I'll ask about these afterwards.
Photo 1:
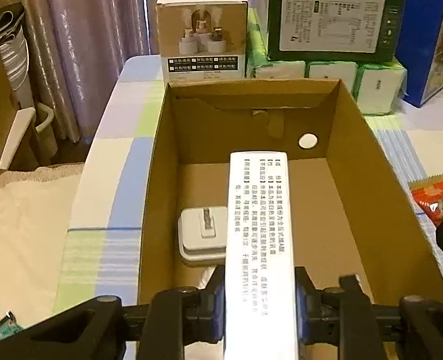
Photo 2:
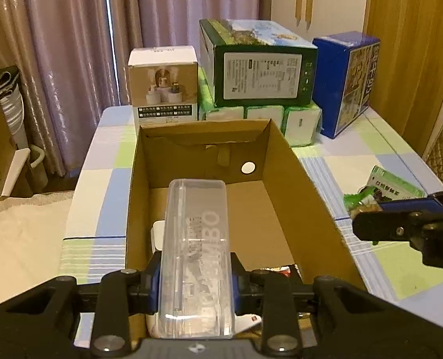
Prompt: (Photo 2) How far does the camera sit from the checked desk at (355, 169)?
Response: 59.1 centimeters.

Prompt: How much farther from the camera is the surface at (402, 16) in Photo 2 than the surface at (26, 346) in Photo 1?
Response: 63.0 centimeters.

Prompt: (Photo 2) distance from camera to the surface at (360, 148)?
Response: 65.4 centimeters.

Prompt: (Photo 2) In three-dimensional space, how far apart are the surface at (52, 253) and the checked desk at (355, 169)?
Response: 77.9 centimeters.

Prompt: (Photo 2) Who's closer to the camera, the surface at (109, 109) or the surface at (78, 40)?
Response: The surface at (109, 109).

